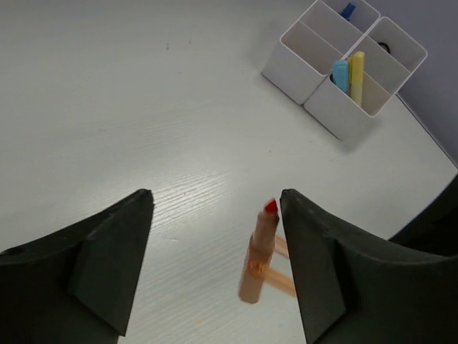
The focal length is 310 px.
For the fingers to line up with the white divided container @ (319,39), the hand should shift 6 in right.
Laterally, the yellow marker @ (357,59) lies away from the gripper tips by 8 in right.
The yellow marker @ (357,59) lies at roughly 17 in from the camera.
